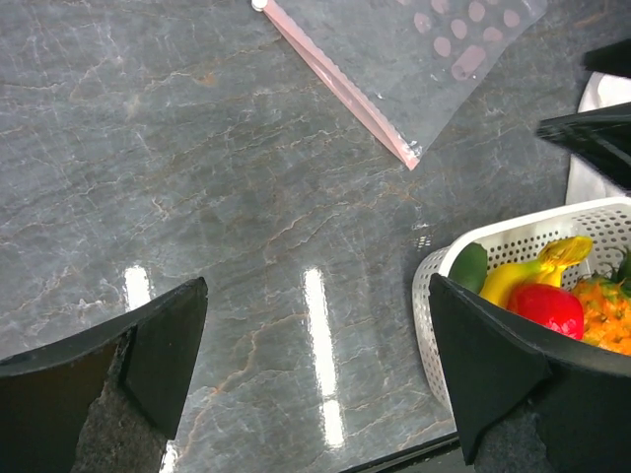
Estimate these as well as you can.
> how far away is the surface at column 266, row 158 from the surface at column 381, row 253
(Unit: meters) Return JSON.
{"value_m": 0.170}
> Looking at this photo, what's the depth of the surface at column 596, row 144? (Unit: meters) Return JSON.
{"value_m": 0.266}
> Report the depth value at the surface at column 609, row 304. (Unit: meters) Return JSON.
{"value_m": 0.448}
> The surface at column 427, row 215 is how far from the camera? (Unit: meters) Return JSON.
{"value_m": 0.476}
